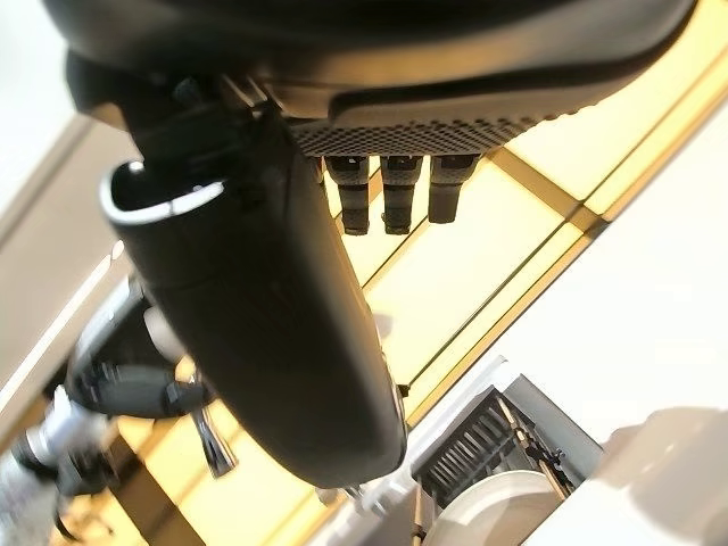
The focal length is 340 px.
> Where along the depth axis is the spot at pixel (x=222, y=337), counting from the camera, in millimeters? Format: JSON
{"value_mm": 67}
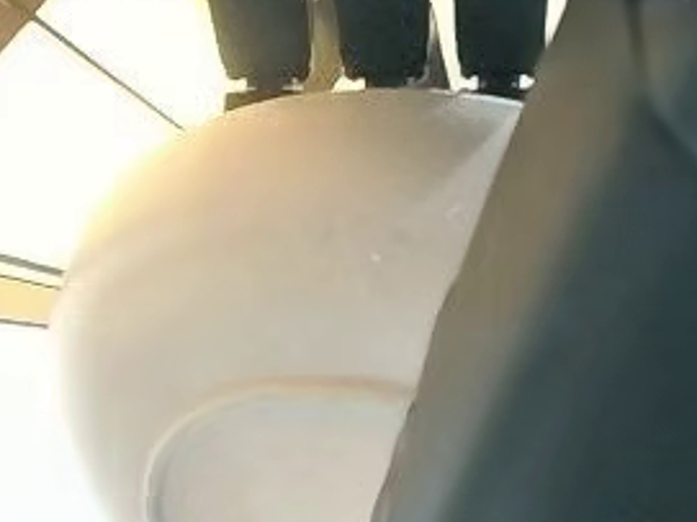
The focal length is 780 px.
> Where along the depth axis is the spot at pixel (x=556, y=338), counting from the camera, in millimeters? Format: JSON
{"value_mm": 64}
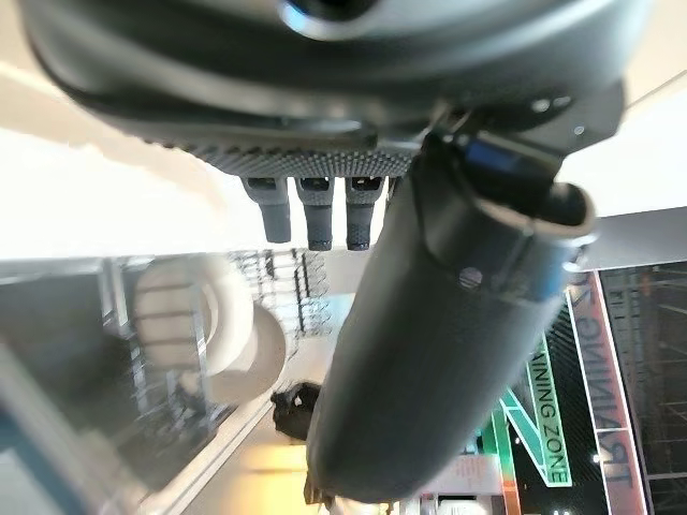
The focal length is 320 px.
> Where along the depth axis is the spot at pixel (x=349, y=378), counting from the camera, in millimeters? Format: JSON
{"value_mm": 72}
